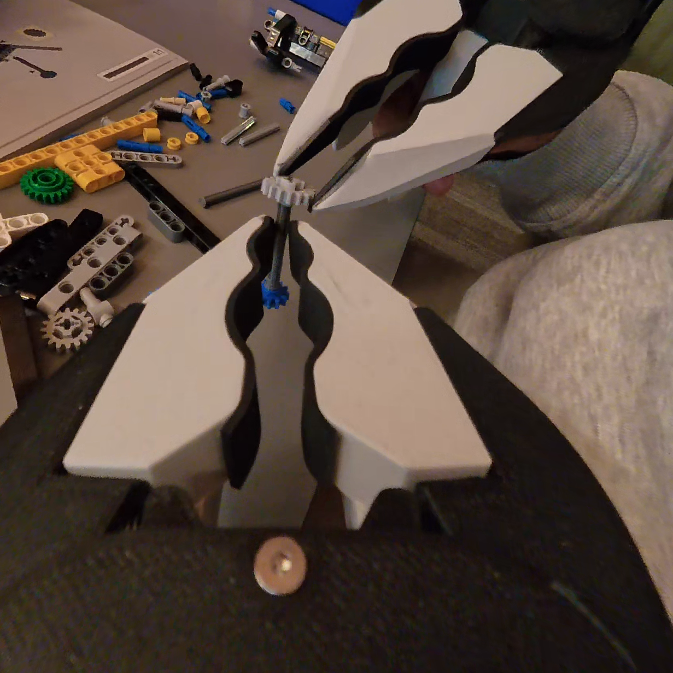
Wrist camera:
[request] Can you see whether point [238, 142] or the yellow beam near [64, 149] is farther from the camera?
[reply] Point [238, 142].
[request] Estimate the camera's range to the green gear near [45, 184].
[reply] Roughly 7.0 in.
[request] the depth at the small built module near [288, 44]?
[reply] Roughly 13.1 in.
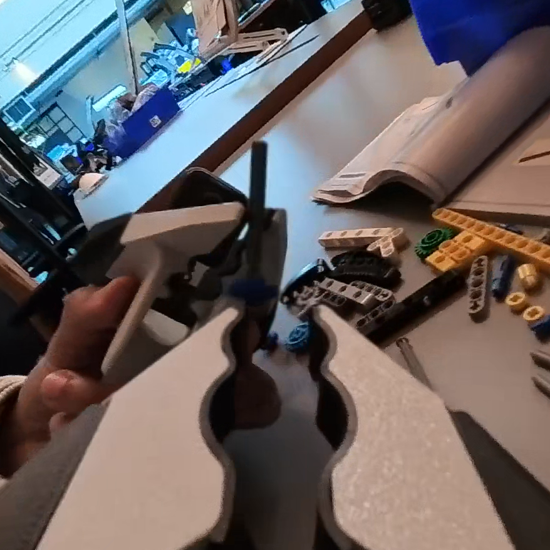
[request] Can you see whether point [84, 247] or point [473, 91] is farther from the camera?
[reply] Point [473, 91].
[request] Estimate the camera's range to point [463, 117].
[reply] Roughly 12.4 in.
[request] the depth at point [91, 415]?
[reply] Roughly 3.5 in.
